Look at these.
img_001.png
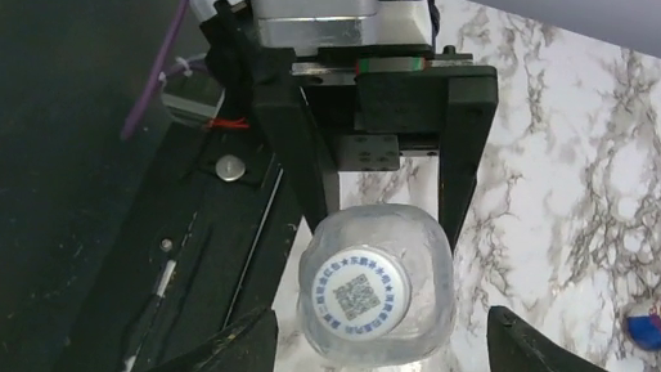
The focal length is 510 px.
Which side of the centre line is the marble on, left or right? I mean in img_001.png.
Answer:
Right.
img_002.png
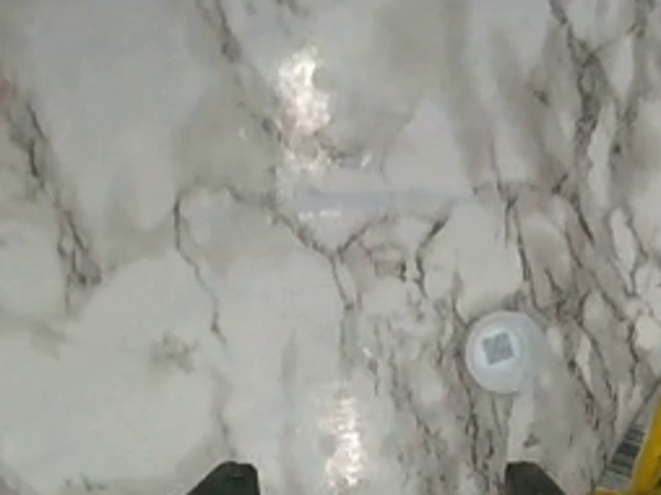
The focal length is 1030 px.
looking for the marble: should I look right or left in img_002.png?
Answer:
Left.
